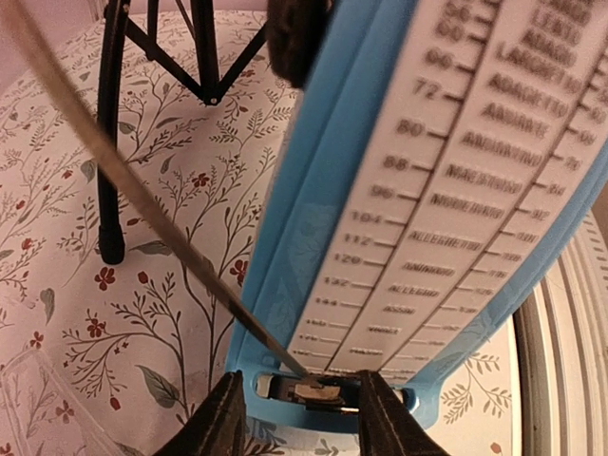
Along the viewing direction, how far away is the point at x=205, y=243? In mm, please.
211

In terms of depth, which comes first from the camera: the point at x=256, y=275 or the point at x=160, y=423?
point at x=256, y=275

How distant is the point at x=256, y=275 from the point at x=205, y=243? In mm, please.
157

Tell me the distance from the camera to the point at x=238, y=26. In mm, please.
458

